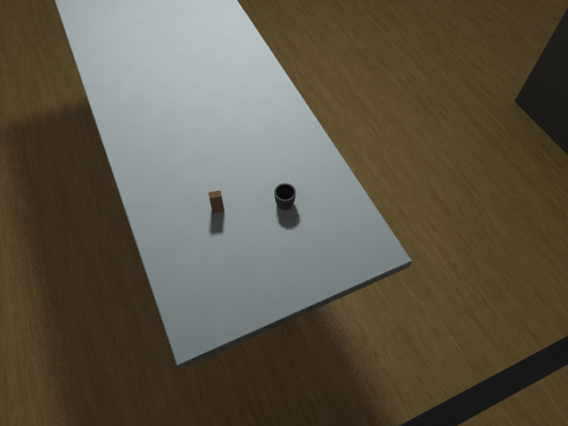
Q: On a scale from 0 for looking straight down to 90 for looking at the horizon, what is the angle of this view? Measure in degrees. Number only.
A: 32
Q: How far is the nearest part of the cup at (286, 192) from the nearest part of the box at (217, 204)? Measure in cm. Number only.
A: 11.2
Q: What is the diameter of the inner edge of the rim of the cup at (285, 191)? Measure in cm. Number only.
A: 4.0
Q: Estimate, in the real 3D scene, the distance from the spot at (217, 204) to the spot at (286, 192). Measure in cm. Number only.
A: 15.4
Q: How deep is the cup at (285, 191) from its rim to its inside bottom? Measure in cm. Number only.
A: 4.3
